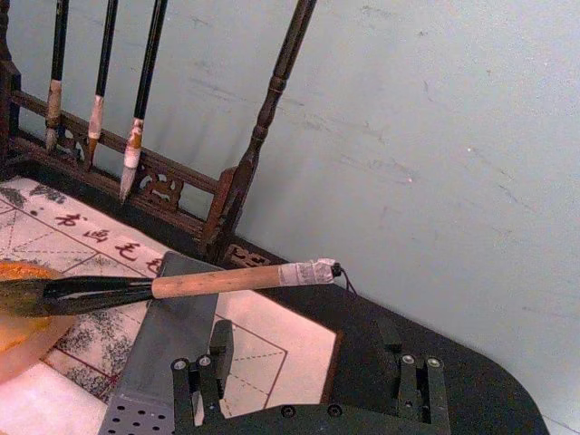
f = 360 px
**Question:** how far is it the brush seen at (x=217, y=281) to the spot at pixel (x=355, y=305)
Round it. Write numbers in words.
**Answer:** twenty-five centimetres

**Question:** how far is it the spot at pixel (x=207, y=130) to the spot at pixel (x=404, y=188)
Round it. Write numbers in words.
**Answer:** twenty-four centimetres

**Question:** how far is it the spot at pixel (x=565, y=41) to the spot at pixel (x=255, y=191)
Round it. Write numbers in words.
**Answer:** thirty-three centimetres

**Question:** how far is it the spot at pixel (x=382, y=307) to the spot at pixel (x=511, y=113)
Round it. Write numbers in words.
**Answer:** twenty-five centimetres

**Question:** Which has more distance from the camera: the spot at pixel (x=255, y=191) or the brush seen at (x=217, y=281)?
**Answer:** the spot at pixel (x=255, y=191)

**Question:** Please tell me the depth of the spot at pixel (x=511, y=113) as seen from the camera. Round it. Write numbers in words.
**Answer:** thirty-three centimetres

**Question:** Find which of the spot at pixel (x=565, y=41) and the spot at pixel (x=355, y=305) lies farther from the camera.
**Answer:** the spot at pixel (x=355, y=305)

